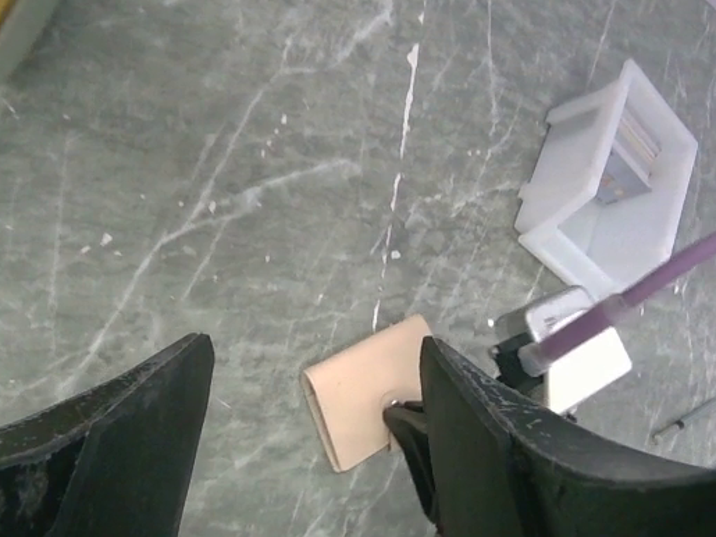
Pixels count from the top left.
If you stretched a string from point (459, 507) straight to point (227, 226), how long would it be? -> Approx. 10.8 inches
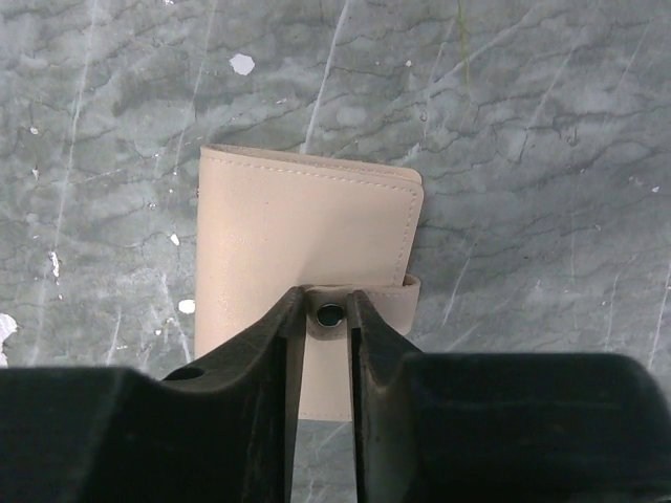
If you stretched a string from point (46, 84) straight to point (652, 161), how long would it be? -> Approx. 8.5 inches
